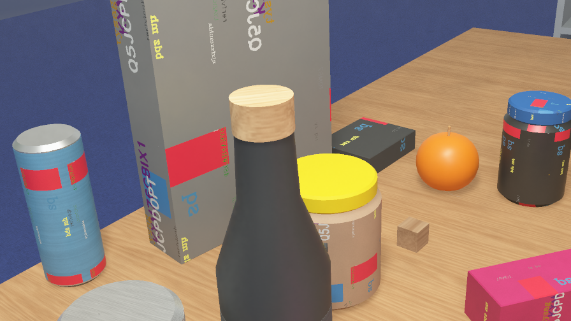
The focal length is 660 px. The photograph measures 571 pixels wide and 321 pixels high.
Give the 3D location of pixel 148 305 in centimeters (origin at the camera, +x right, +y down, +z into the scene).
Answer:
(-7.1, 7.5, 34.2)

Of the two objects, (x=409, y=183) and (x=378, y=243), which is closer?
(x=378, y=243)

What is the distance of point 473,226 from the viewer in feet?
2.046

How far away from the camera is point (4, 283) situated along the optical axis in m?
0.578

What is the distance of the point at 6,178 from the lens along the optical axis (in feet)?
7.745

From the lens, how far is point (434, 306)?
1.707ft

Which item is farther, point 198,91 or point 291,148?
point 198,91

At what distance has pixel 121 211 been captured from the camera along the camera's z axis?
2094 millimetres

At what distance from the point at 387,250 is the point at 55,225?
28.7cm

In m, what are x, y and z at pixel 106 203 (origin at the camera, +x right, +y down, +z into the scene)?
(-0.586, 0.141, 2.149)

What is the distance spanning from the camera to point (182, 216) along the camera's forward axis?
57.4 centimetres

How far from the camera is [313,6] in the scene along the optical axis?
0.608 metres

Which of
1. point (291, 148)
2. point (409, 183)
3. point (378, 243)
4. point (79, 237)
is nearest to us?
point (291, 148)

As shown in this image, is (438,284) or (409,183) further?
(409,183)

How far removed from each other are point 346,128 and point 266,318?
488 mm

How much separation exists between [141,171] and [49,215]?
3.55 inches

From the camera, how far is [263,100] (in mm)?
296

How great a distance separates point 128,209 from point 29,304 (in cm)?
158.5

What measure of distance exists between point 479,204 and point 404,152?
5.23 inches

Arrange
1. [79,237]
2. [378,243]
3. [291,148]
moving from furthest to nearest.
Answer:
[79,237] > [378,243] > [291,148]

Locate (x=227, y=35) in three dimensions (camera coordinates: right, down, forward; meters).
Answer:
(-0.049, -0.105, 0.550)

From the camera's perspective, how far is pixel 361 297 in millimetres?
517

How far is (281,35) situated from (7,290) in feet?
1.074
